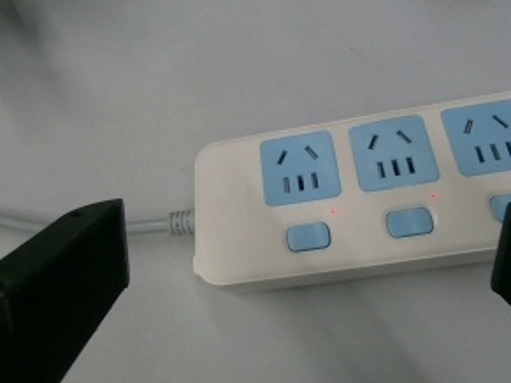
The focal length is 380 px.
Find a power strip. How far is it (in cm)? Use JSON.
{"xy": [373, 195], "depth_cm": 16.4}
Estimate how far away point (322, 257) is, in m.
0.157
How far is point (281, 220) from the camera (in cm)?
16.7
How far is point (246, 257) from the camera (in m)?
0.163
